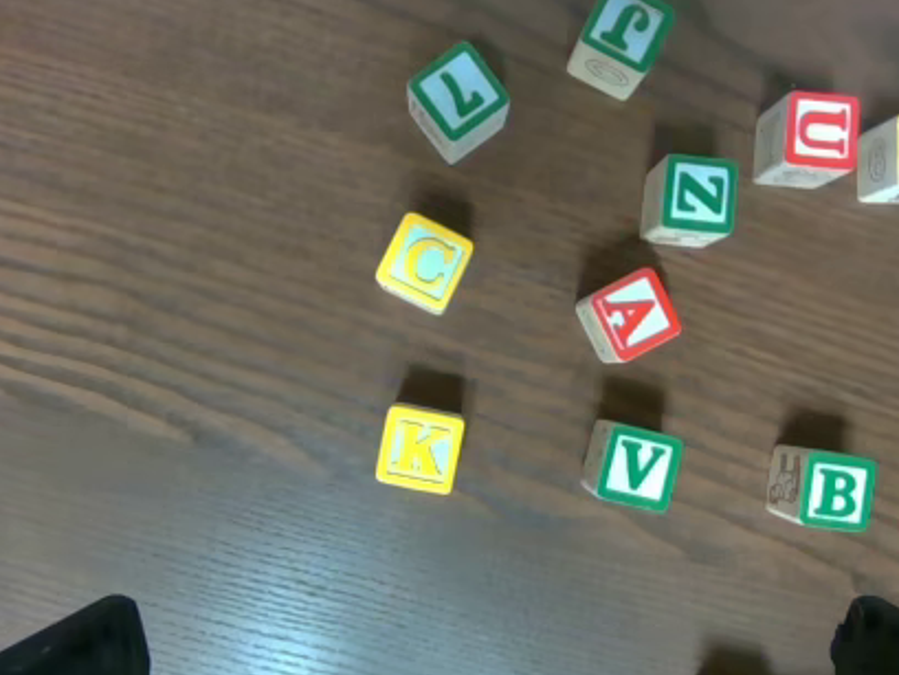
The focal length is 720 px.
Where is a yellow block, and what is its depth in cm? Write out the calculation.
Location: (427, 253)
Edges: (406, 300), (442, 227)
Apparent size = √((442 - 406)² + (300 - 227)²) = 81 px
True size ≈ 3.1 cm
Distance from the camera = focal length × true size / apparent size = 720 × 3.1 / 81 = 27.6 cm
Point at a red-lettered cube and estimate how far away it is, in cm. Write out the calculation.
Location: (809, 126)
Edges: (756, 135), (857, 144)
Apparent size = √((857 - 756)² + (144 - 135)²) = 101 px
True size ≈ 4.0 cm
Distance from the camera = focal length × true size / apparent size = 720 × 4.0 / 101 = 28.5 cm
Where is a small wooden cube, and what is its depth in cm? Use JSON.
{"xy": [458, 97], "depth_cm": 27.6}
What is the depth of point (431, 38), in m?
0.305
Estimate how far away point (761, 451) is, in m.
0.319
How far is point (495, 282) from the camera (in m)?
0.309
